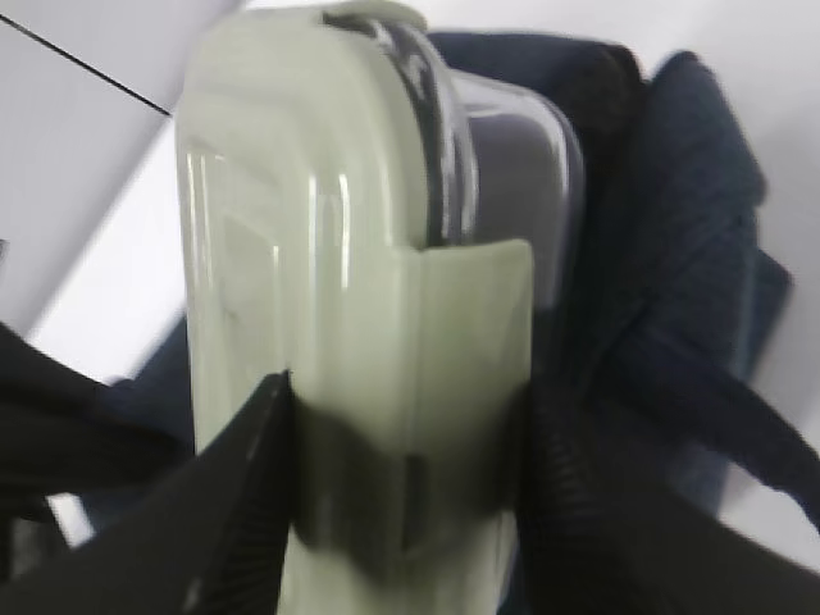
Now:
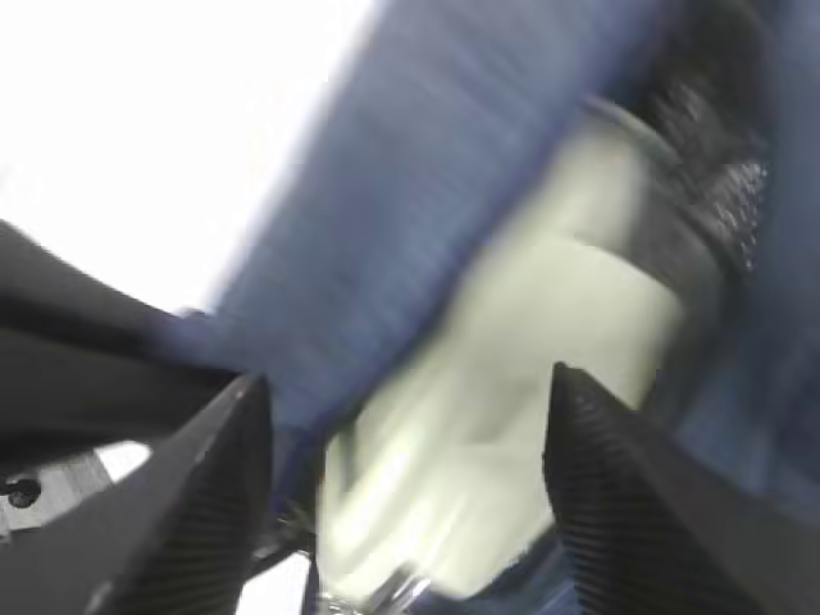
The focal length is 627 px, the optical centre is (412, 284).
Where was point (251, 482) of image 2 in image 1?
on the gripper
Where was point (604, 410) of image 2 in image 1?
on the gripper
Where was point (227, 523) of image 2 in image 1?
on the gripper
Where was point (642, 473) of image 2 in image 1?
on the gripper
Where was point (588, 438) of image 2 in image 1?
on the gripper
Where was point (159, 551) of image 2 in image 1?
on the gripper
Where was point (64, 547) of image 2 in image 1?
on the gripper
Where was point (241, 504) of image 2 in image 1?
on the gripper
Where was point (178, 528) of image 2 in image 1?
on the gripper
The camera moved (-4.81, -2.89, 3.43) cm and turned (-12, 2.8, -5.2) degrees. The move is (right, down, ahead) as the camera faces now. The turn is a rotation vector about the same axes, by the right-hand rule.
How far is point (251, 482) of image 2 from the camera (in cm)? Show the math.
Same point in image 1: it moves with the camera, so can't triangulate
Depth ≈ 10.7 cm
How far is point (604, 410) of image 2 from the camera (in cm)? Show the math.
Same point in image 1: it moves with the camera, so can't triangulate
Depth ≈ 10.0 cm
